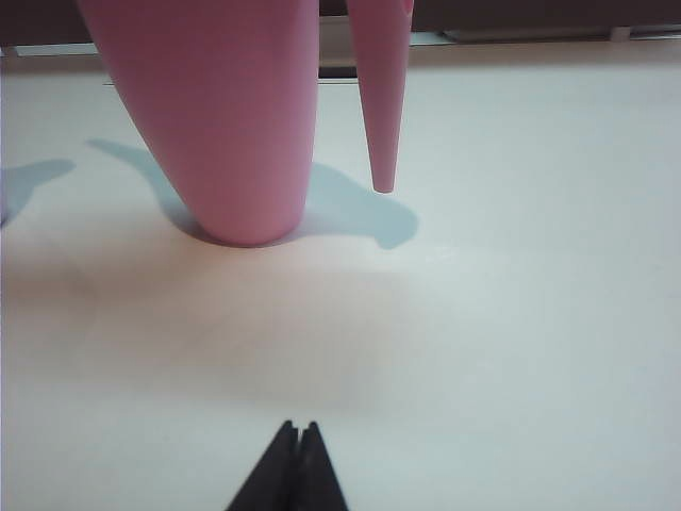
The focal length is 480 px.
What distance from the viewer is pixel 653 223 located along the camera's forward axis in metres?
0.338

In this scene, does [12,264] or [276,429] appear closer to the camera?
[276,429]

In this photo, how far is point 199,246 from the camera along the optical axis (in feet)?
1.204

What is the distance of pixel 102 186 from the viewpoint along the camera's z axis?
1.508 feet

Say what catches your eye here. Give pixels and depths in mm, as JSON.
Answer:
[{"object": "handle leg", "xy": [381, 96], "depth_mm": 256}, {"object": "watering can", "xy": [213, 117], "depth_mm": 242}]

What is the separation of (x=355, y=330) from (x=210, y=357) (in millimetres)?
85

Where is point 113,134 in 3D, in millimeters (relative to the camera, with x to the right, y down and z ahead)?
(-270, -138, 562)

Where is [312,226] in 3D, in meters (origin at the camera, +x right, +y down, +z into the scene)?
(-0.027, -0.022, 0.374)

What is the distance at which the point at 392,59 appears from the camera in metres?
0.242

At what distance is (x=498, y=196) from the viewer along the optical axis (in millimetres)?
383

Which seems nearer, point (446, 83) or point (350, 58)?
point (446, 83)

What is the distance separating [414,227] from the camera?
36.0 cm

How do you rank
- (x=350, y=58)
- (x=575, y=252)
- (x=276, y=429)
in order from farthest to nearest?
(x=350, y=58)
(x=575, y=252)
(x=276, y=429)

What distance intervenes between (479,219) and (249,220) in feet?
0.552

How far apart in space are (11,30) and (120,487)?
36.65 inches

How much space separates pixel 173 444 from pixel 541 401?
0.178 metres

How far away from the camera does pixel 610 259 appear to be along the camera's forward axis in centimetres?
31.2

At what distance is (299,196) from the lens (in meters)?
0.322
